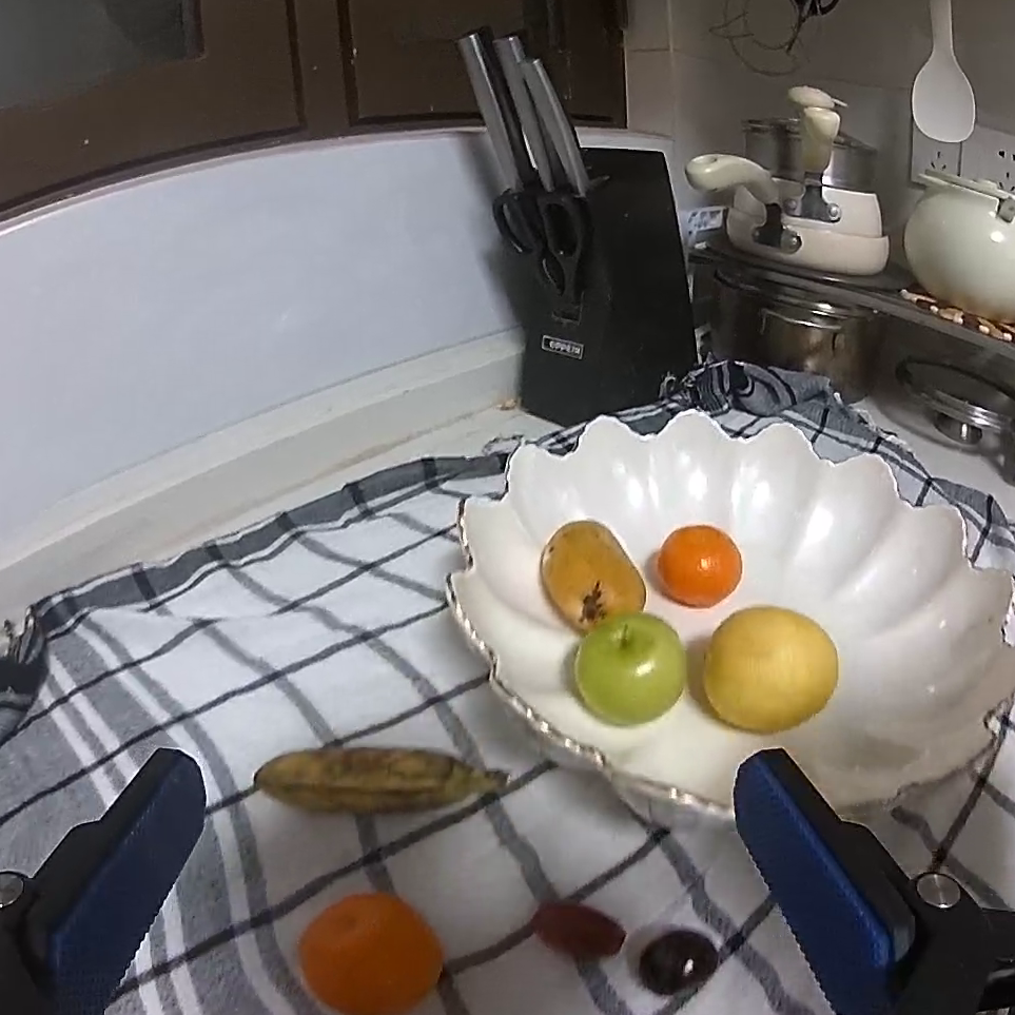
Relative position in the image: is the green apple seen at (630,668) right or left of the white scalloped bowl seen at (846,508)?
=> left
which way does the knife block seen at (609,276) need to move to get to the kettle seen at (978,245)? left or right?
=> right
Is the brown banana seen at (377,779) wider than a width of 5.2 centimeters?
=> No
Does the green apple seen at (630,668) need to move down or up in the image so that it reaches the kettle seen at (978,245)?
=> up
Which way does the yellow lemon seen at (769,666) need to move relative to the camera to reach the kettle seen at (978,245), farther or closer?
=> farther
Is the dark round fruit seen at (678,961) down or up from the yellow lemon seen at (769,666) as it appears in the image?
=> down
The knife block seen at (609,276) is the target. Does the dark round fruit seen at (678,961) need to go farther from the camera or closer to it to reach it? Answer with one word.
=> farther
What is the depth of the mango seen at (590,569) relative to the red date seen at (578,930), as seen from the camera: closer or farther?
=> farther
